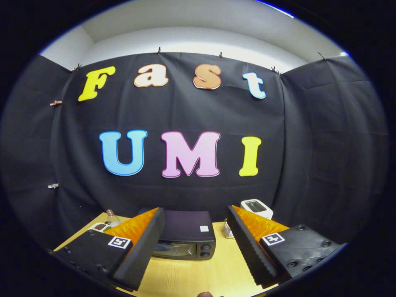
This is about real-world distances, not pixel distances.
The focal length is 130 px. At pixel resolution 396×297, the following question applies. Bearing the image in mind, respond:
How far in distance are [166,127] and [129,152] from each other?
293 millimetres

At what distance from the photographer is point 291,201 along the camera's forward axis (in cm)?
78.8

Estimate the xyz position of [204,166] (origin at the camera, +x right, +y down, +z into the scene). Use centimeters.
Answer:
(3.9, 12.8, 80.3)

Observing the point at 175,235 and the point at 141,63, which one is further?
the point at 141,63

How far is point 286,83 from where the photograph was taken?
0.841 m

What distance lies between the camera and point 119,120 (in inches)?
28.39

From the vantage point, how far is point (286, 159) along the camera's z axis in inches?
34.36

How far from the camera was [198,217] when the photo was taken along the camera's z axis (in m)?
0.529

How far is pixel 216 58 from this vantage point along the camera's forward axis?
807 mm

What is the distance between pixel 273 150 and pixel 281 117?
327 millimetres

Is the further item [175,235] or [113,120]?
[113,120]

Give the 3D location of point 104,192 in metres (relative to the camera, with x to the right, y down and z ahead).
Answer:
(-0.648, 0.351, 0.700)

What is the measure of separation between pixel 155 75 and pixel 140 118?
0.374m

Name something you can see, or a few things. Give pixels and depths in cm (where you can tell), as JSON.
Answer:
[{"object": "small bottle", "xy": [112, 217], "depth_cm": 43.0}, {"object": "wooden table", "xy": [217, 272]}, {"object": "dark toaster oven", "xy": [186, 239], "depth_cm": 34.9}, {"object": "white appliance", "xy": [257, 207], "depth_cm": 60.0}]

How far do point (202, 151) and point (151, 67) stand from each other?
2.573 feet

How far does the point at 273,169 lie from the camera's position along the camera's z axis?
0.884 meters

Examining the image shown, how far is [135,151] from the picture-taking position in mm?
743
